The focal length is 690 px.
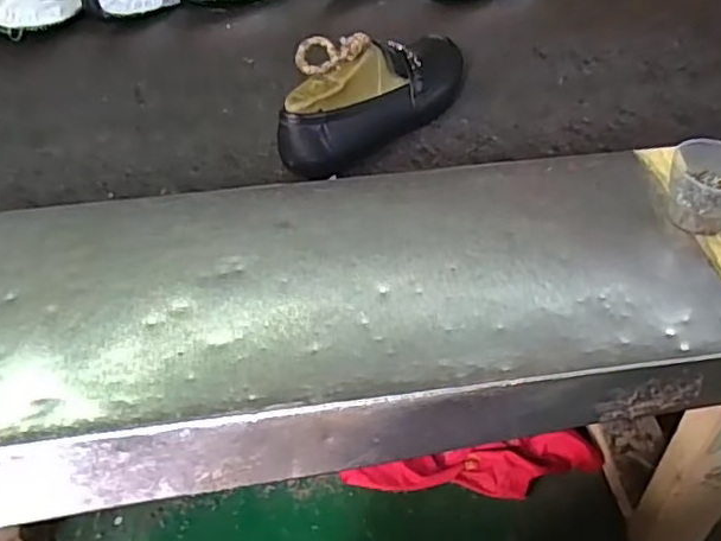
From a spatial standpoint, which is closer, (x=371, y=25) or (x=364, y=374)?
(x=364, y=374)

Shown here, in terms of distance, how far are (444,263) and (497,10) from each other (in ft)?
1.704

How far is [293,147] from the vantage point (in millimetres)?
609

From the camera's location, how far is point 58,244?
530mm

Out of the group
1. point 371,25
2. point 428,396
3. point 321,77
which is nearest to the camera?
point 428,396

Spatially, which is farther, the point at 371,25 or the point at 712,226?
the point at 371,25

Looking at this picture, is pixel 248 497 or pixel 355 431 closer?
pixel 355 431

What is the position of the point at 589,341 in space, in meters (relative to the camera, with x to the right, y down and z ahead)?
(0.149, 0.046, 0.438)

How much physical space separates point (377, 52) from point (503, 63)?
8.29 inches

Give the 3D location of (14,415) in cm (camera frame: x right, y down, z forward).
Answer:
(-20.8, 8.8, 42.8)

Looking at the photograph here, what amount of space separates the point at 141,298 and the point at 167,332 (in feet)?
0.129

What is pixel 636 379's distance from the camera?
1.405ft

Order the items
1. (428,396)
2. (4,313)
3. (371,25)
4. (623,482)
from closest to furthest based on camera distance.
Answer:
(428,396)
(4,313)
(371,25)
(623,482)

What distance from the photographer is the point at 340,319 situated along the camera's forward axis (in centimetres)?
47.1

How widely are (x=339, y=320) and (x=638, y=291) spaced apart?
0.209 meters

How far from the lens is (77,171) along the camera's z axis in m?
0.673

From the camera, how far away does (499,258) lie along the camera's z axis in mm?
497

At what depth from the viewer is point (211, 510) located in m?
1.116

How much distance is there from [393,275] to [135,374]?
18.3 cm

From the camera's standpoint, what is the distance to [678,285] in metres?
0.471

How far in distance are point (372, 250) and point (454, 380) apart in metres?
0.132

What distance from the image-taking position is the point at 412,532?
105.7cm

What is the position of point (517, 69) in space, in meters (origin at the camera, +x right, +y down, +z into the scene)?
(0.179, -0.229, 0.772)
